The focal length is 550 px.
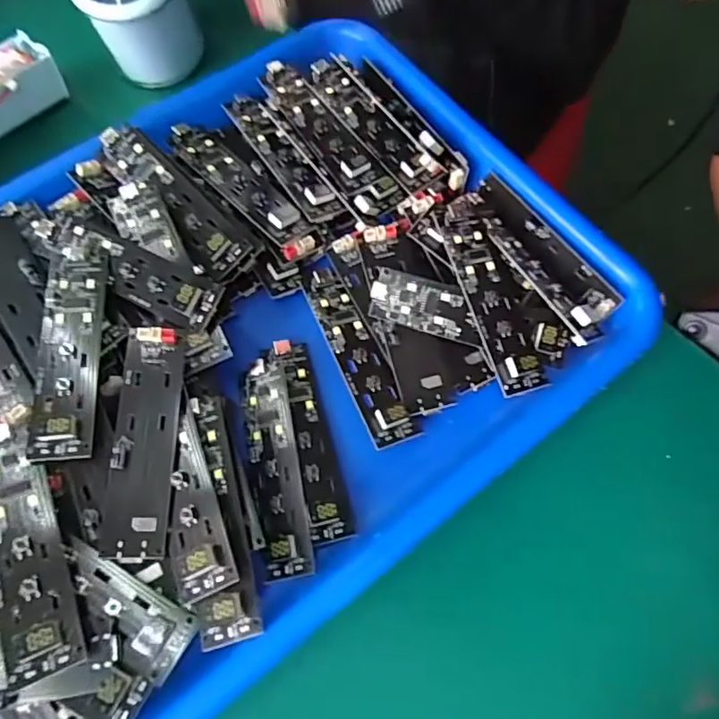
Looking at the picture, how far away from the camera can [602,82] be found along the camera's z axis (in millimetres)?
506

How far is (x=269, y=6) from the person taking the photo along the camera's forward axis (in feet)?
0.724

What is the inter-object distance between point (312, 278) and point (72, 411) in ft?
0.392

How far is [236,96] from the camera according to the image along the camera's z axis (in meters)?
0.293

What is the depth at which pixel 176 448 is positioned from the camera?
0.708 ft

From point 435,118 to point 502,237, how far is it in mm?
74

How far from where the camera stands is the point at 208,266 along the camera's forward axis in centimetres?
25.3

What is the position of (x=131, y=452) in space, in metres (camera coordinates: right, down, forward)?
(-0.089, 0.037, 0.213)

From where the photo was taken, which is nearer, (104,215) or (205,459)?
(205,459)

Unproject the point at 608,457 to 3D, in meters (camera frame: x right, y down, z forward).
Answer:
(0.127, 0.050, 0.278)

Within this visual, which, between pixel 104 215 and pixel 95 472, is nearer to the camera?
pixel 95 472

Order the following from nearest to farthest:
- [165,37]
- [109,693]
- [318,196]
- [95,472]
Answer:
1. [109,693]
2. [95,472]
3. [318,196]
4. [165,37]

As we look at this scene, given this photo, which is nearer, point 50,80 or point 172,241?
point 172,241

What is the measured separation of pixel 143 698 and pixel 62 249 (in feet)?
0.603

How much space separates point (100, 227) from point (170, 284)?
4.6cm

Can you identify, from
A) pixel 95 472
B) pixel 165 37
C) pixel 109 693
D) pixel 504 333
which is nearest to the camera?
pixel 109 693

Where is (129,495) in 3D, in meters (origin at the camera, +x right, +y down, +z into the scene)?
(-0.088, 0.052, 0.208)

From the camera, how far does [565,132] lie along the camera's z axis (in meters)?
0.551

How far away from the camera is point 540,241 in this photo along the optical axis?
0.866 feet

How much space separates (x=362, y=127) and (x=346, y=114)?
0.039 ft

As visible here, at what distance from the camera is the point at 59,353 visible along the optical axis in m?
0.221

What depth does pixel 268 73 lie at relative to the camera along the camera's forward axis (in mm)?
289

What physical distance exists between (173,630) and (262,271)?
0.509ft
